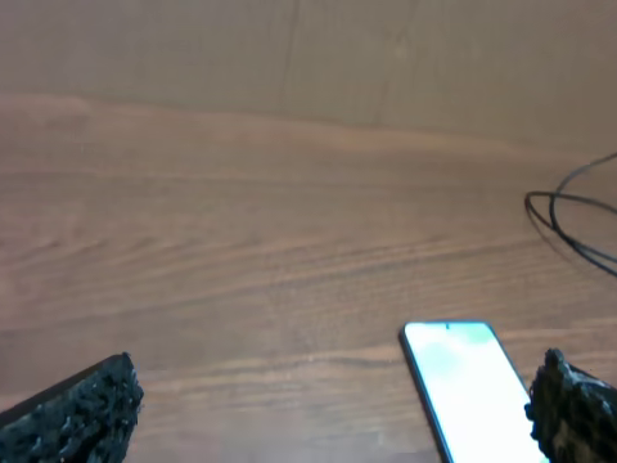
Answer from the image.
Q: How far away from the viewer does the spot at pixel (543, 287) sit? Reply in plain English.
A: It's roughly 37.6 cm from the lens.
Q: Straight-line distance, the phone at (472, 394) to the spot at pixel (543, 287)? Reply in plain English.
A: My estimate is 17.3 cm.
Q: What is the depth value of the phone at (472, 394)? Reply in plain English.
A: Around 26.0 cm.
